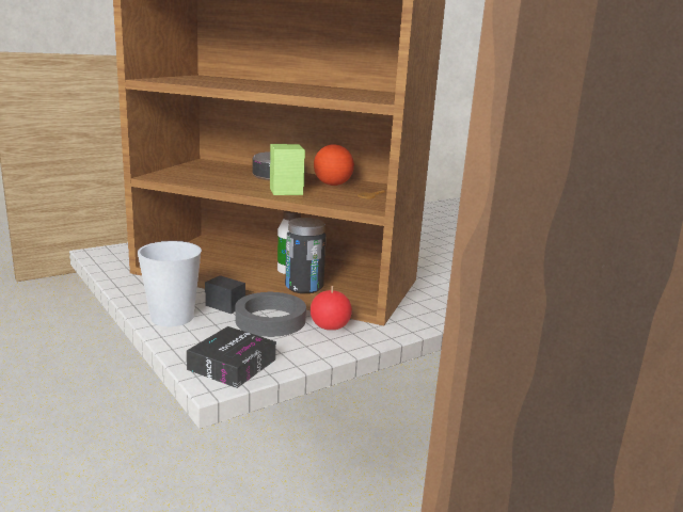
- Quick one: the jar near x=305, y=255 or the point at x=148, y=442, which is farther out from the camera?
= point at x=148, y=442
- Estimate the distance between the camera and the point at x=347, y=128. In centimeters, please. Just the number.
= 105.5
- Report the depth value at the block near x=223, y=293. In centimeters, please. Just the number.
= 91.8
